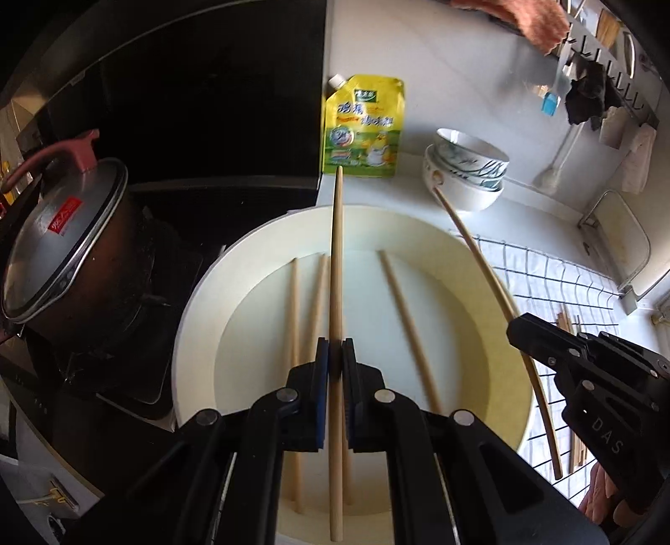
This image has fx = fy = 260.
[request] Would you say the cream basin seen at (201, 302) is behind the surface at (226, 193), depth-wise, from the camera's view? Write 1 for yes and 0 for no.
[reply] 0
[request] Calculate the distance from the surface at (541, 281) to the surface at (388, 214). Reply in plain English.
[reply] Around 290 millimetres.
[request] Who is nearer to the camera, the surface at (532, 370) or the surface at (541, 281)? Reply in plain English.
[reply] The surface at (532, 370) is closest.
